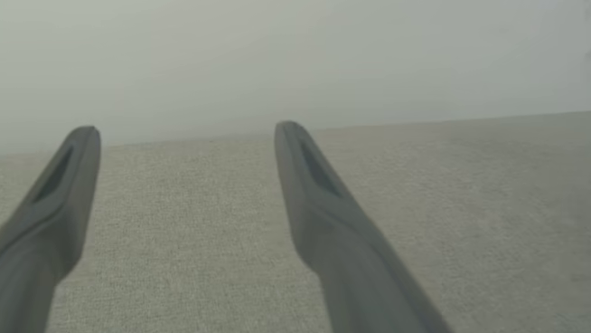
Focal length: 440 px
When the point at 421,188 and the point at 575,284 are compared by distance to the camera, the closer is the point at 575,284.
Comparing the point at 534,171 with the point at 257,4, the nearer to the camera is the point at 534,171.
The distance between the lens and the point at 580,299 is 0.318 m.
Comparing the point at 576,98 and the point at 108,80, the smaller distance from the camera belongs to the point at 108,80.
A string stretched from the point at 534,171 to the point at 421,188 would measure 0.123 m.
